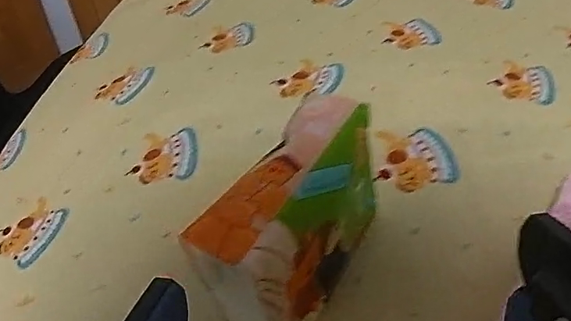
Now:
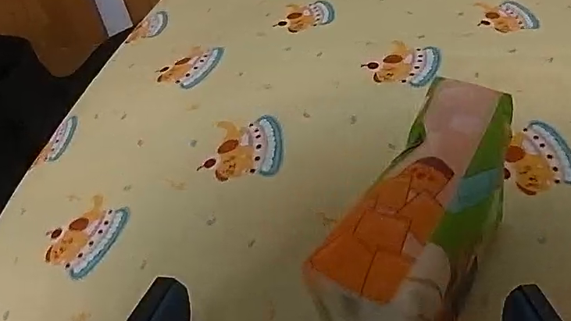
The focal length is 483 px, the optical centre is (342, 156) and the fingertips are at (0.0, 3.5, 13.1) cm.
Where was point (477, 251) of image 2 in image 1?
[338, 235]
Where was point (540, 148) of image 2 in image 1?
[421, 152]
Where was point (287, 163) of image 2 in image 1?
[199, 168]
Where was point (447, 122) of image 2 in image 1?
[303, 126]
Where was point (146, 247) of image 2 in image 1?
[81, 241]
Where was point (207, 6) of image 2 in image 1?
[143, 29]
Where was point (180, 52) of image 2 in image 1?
[117, 72]
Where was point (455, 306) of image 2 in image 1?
[325, 282]
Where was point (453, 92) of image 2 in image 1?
[316, 103]
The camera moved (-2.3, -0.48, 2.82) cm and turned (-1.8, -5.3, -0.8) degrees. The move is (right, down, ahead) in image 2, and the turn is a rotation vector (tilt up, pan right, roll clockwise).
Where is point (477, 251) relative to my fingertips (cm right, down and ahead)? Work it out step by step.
Same point in image 1: (338, 235)
Lens distortion: small
Corrected for the turn = (338, 235) rotated by (1.8, 5.3, 0.8) degrees = (382, 220)
Parallax in x = 382 - 477 = -95 px
Pixels from centre = 382 - 342 = 40 px
Depth = (focal length · move right - pixels from centre · move ahead) / parallax = (483 · (-2.3) - 40 · 2.82) / (-95) = (-1110.9 - 112.8) / (-95) = -1223.7 / (-95) = 12.9 cm
Right of the camera = (x - centre x) · depth / focal length = (477 - 342) · 12.9 / 483 = 3.6 cm
Down from the camera = (y - centre y) · depth / focal length = (251 - 156) · 12.9 / 483 = 2.5 cm
Offset = (right, down, depth) - fingertips = (3.6, 2.5, 12.9) - (0.0, 3.5, 13.1) = (3.6, -1.0, -0.2) cm
If I closed now, would that point be between the fingertips? maybe
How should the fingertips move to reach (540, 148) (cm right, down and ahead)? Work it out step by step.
Same point in image 1: (421, 152)
Lens distortion: too large to triangulate
Depth ≈ 17.9 cm
Right of the camera ≈ 7.8 cm
Down from the camera ≈ -0.3 cm
Offset = (right, down, depth) - fingertips = (7.8, -0.3, 17.9) - (0.0, 3.5, 13.1) = (7.8, -3.8, 4.8) cm
If I closed now, would that point be between the fingertips? no
